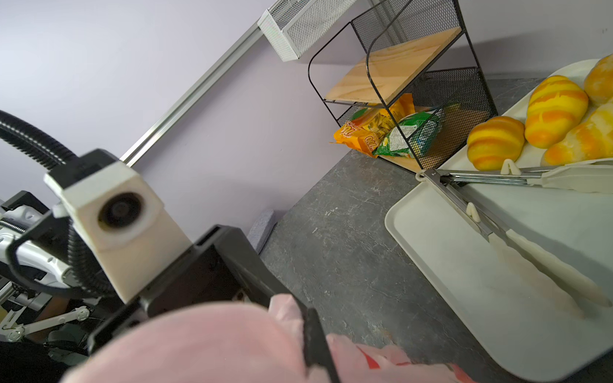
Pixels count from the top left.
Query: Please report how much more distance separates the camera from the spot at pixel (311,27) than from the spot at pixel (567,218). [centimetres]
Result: 21.0 cm
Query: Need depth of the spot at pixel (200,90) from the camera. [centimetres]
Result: 59.7 cm
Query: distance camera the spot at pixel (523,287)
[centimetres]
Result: 26.7 cm
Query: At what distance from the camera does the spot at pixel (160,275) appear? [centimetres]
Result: 16.7 cm
